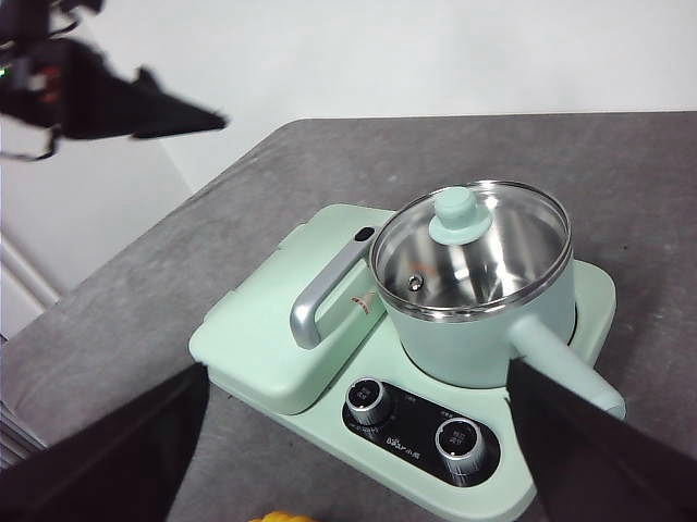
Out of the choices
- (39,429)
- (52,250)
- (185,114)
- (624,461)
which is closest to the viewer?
(624,461)

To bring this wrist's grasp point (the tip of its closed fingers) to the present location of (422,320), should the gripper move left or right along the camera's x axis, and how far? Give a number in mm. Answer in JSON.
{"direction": "right", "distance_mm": 46}

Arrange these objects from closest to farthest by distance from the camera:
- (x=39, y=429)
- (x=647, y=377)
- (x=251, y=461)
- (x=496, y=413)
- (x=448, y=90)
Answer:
(x=496, y=413) → (x=647, y=377) → (x=251, y=461) → (x=39, y=429) → (x=448, y=90)

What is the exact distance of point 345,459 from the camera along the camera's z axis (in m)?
0.394

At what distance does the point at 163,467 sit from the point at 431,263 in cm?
30.4

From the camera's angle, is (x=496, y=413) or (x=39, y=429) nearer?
(x=496, y=413)

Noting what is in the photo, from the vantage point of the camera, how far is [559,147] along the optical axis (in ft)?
2.298

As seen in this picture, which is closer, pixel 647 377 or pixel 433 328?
pixel 433 328

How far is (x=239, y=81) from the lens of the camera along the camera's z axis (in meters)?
1.146

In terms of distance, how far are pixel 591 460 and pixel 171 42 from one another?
1.333 metres

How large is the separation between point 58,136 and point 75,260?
1.274 m

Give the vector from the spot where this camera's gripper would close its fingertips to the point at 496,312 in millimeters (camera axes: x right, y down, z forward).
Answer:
(93, 7, 211)

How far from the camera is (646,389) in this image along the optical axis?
15.77 inches

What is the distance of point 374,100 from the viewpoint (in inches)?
38.12

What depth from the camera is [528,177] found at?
26.39 inches

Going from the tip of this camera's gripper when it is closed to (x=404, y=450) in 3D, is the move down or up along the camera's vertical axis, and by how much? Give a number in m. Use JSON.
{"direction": "down", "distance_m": 0.113}

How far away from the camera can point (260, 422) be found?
0.504 m

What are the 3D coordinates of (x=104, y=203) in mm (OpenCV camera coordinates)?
(-752, -166, 1466)

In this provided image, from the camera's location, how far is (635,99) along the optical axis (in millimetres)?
698

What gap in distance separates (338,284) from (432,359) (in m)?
0.114

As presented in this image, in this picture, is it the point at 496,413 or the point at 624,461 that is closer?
the point at 624,461

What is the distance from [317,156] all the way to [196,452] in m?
0.603

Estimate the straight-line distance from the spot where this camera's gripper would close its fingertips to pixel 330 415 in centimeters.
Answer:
31.0

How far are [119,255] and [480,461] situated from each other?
0.776 meters

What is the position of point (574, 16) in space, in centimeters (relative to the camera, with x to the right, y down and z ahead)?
(29.6, -33.2, 67.4)

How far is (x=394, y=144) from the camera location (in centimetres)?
88.0

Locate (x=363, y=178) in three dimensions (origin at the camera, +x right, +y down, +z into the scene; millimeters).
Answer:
(10, -135, 820)
